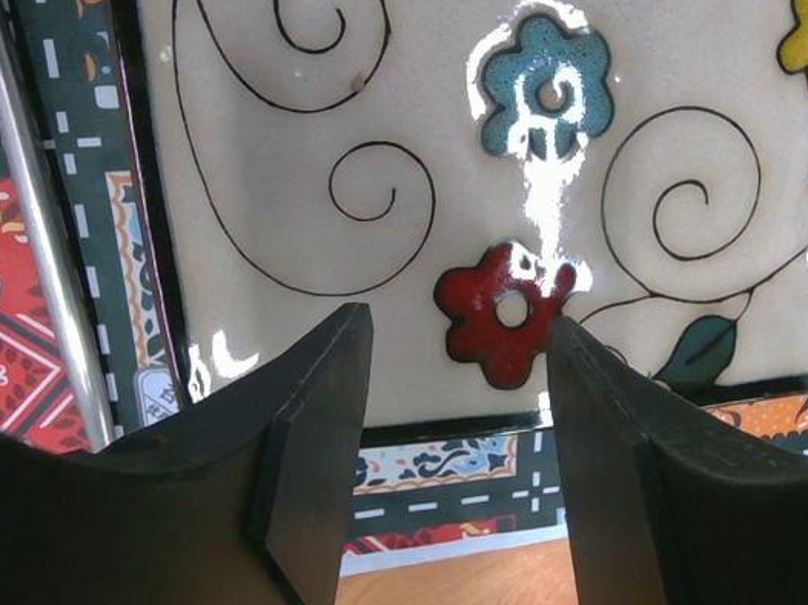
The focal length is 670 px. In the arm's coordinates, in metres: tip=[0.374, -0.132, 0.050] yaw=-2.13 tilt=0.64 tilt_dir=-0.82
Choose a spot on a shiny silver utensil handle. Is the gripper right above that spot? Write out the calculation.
Shiny silver utensil handle: at (60, 283)
Spot straight below the gripper: (438, 289)
Offset right in the image ~ -0.092 m
Offset up in the image ~ 0.004 m
Image right, in the arm's axes = (cos(yaw), sin(yaw)) = (cos(-2.13), sin(-2.13)) = (-0.531, -0.848)
Image up, in the arm's axes = (-sin(yaw), cos(yaw)) = (0.848, -0.531)
Move = offset right * image right + offset up * image up = -0.092 * (-0.531, -0.848) + 0.004 * (0.848, -0.531) = (0.052, 0.076) m
Target = tip + move = (0.374, -0.132) + (0.052, 0.076) = (0.426, -0.056) m
Distance to move = sqrt(0.052**2 + 0.076**2) = 0.092 m
Lined up (within 0.02 m)? 0.092 >= 0.02, so no
